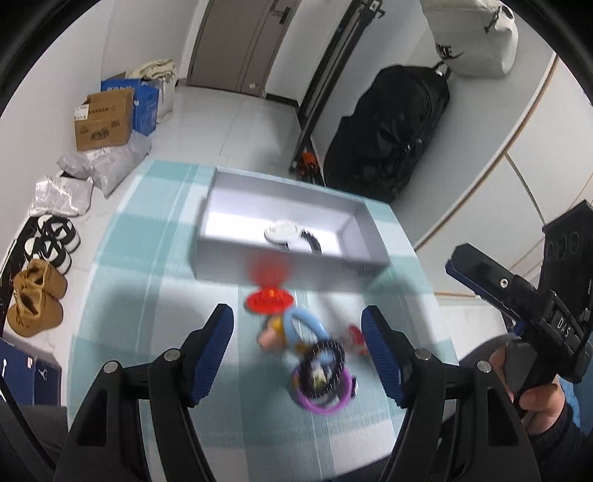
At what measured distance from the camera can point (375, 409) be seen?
0.17 meters

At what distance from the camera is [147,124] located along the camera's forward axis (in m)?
0.89

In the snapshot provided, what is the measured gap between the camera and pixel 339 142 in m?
0.60

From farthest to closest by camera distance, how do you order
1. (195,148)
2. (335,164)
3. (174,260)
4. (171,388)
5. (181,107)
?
(181,107) → (195,148) → (335,164) → (174,260) → (171,388)

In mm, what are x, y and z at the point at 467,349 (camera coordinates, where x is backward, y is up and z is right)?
(-878, -508, 908)

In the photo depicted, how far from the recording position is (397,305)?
0.875 ft

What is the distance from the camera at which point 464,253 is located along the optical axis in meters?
0.11

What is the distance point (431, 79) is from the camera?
0.35m

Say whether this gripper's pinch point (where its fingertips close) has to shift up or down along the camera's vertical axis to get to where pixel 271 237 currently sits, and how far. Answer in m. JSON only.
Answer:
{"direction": "up", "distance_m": 0.052}

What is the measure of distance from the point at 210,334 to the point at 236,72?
2.52 metres

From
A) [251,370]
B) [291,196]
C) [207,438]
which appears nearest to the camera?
[207,438]

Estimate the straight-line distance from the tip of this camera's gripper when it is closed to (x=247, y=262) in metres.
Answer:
0.07

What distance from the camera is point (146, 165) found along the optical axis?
0.26 meters

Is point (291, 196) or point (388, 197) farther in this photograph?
point (388, 197)

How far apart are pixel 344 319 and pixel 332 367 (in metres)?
0.07

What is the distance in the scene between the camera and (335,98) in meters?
1.12

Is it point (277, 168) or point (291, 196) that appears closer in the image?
point (291, 196)

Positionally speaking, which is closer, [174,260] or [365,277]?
[174,260]

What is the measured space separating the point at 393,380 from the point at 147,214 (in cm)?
26.8

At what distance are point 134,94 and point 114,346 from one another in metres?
1.17

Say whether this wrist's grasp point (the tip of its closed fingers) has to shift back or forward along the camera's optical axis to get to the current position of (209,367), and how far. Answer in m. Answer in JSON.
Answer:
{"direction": "back", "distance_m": 0.055}

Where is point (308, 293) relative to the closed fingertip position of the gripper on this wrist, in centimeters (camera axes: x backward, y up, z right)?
(-10.5, -0.7, 1.3)

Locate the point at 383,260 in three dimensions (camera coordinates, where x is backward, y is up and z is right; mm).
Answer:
(-224, -7, 90)

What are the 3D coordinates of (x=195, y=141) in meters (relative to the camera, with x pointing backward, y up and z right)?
(-1.086, 0.625, -0.563)

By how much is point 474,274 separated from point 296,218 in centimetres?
21.0

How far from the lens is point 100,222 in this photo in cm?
59.5

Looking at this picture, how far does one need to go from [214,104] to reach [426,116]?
1771 mm
